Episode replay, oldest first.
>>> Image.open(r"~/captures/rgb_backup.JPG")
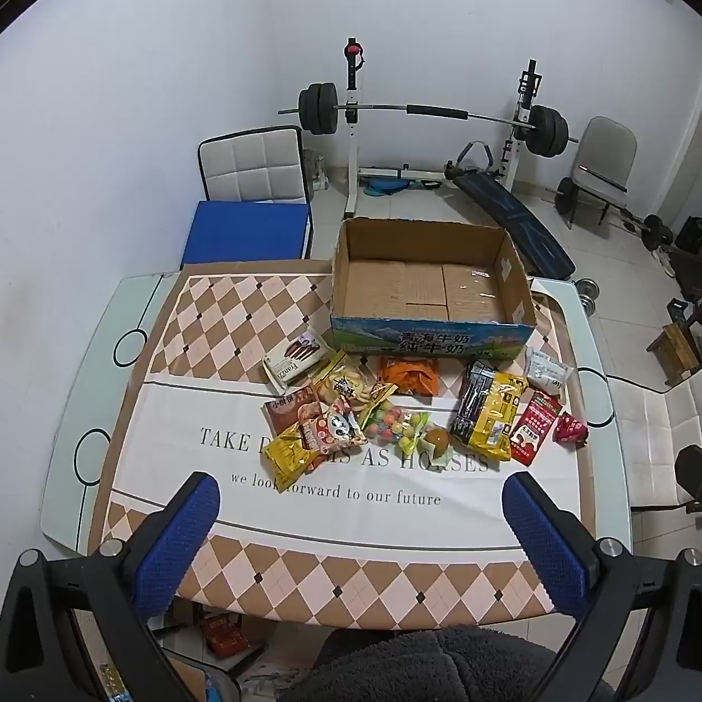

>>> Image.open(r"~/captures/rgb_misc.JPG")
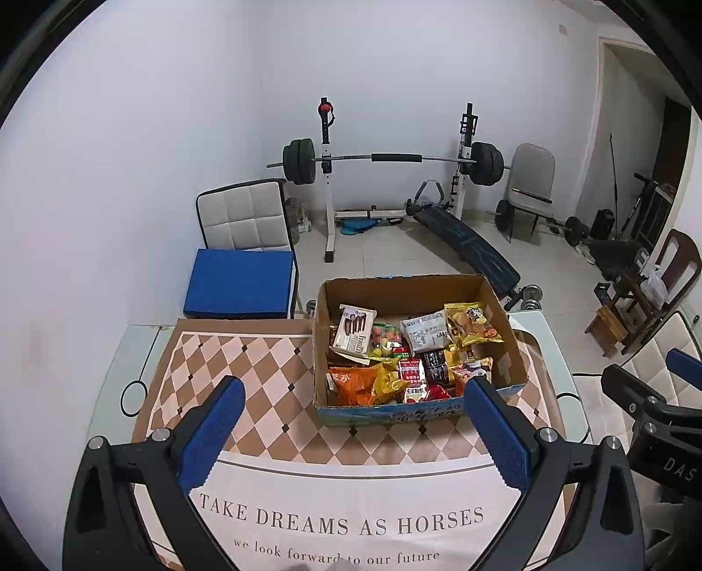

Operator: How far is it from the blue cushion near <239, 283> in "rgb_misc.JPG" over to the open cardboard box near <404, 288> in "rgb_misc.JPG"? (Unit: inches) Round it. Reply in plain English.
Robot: Looks like 28 inches.
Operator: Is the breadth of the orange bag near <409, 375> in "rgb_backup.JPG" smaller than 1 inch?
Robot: no
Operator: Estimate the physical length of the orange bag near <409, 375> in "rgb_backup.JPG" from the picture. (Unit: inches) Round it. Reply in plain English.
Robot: I'd put the orange bag near <409, 375> in "rgb_backup.JPG" at 4 inches.
